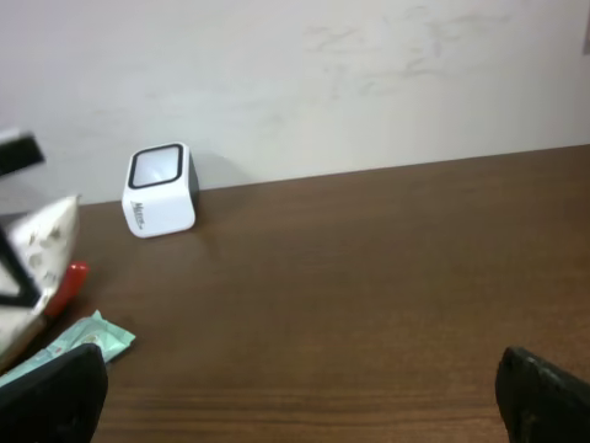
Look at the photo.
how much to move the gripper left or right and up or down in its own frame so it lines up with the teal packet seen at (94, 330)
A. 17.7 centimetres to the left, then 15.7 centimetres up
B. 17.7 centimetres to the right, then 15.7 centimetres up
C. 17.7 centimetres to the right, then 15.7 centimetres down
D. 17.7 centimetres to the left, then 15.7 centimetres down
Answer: D
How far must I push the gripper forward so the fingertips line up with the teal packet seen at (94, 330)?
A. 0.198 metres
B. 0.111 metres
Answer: A
